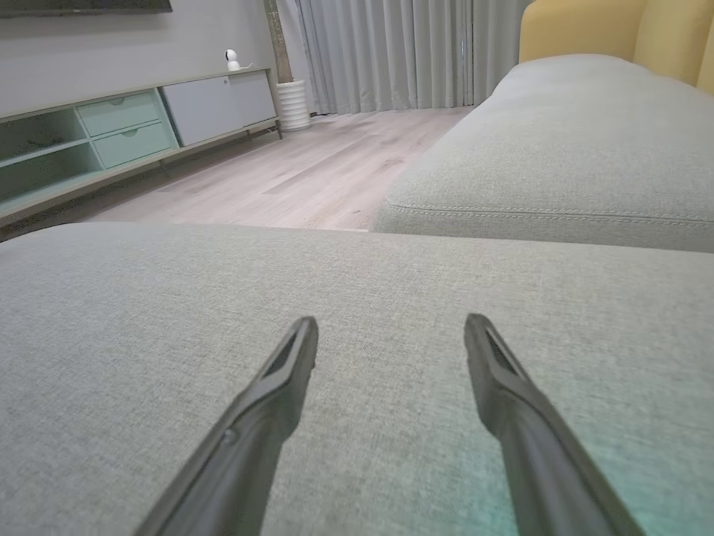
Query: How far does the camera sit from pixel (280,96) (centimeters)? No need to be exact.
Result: 303 cm
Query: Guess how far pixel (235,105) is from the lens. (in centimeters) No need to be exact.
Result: 255 cm
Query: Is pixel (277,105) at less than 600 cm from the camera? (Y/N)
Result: Y
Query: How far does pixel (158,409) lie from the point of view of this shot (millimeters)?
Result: 142 mm
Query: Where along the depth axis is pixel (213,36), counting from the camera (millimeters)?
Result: 2798 mm
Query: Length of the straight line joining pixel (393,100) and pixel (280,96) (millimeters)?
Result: 1097 mm
